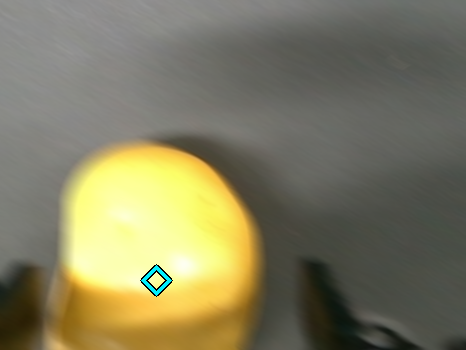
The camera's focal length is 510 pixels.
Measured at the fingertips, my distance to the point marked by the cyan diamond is 4.2 centimetres.
